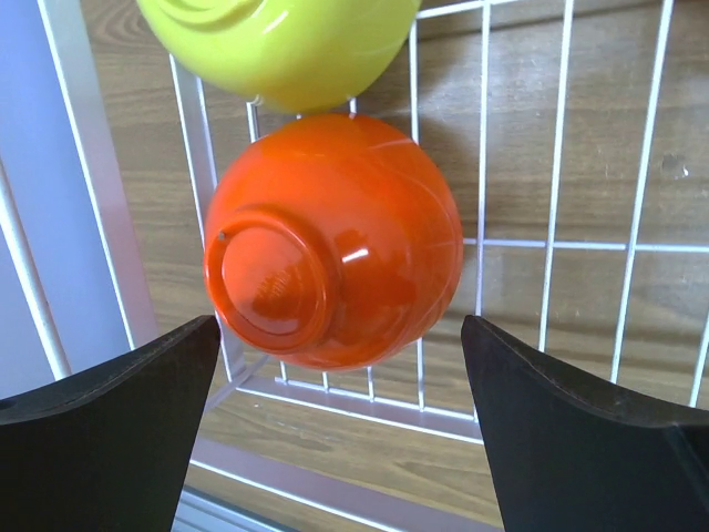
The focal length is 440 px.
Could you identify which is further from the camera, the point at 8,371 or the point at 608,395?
the point at 8,371

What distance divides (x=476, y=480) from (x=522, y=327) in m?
0.111

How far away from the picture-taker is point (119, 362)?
10.1 centimetres

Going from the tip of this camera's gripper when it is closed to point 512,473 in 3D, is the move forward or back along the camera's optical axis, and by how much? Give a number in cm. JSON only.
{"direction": "back", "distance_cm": 4.6}

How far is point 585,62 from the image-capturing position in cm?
17.6

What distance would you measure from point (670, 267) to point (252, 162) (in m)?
0.182

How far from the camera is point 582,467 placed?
7.1cm

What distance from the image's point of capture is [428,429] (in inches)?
7.85

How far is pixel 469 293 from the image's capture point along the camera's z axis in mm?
229

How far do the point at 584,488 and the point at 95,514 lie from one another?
0.290ft

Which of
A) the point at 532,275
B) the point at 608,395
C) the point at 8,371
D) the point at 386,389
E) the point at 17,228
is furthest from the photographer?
the point at 8,371

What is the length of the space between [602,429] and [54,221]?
404 mm

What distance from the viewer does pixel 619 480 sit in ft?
0.200

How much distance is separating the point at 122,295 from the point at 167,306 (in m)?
0.171

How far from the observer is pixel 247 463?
18.8 centimetres

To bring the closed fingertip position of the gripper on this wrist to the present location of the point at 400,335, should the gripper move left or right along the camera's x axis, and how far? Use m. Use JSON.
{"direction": "right", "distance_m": 0.022}

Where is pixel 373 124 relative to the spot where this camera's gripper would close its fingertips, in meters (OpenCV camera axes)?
(0.013, -0.075, 0.018)

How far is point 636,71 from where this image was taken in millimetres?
170

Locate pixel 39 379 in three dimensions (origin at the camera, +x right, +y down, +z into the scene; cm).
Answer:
(-26.5, 9.0, 35.8)

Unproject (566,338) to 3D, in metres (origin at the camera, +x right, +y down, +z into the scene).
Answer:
(0.105, 0.034, 0.216)

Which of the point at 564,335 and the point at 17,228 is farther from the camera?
the point at 564,335

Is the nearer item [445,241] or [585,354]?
[445,241]

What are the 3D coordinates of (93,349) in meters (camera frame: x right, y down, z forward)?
(-0.242, 0.072, 0.394)

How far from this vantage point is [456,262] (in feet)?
0.565

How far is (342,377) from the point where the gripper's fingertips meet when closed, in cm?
14.4

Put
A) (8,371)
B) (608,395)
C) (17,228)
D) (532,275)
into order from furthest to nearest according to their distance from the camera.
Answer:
(8,371)
(532,275)
(17,228)
(608,395)

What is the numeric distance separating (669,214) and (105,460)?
0.215m
